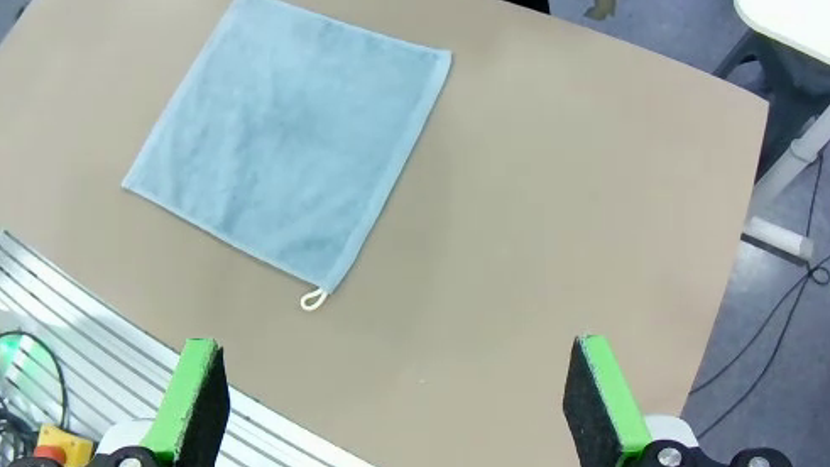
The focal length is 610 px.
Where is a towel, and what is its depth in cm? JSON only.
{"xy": [283, 141], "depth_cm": 77.4}
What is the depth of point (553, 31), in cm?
77.2
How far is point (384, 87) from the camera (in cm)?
77.8
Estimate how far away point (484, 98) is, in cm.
74.9
